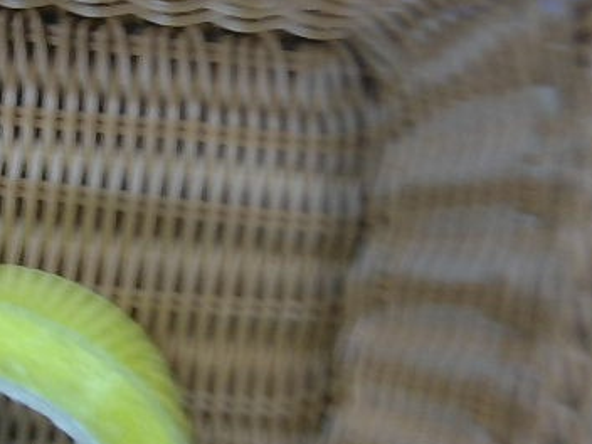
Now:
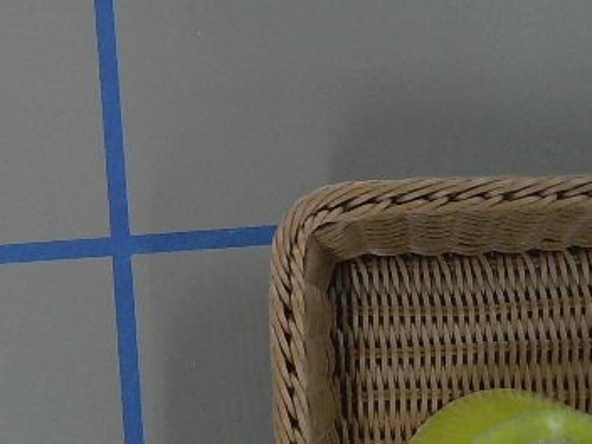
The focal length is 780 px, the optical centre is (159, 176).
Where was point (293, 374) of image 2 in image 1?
out of view
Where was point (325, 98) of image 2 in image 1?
out of view
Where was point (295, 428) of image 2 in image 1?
out of view
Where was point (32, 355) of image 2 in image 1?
out of view
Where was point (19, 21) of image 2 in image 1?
out of view
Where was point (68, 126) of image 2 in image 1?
out of view
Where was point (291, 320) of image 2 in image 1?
out of view
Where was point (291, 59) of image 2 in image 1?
out of view
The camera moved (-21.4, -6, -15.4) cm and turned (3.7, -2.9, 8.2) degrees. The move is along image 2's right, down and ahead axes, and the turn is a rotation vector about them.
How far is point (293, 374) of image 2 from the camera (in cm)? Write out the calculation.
In image 1: out of view, so can't triangulate
Depth by eye ≈ 34.4 cm
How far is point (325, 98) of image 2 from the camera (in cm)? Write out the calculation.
In image 1: out of view, so can't triangulate
Depth by eye ≈ 42.2 cm
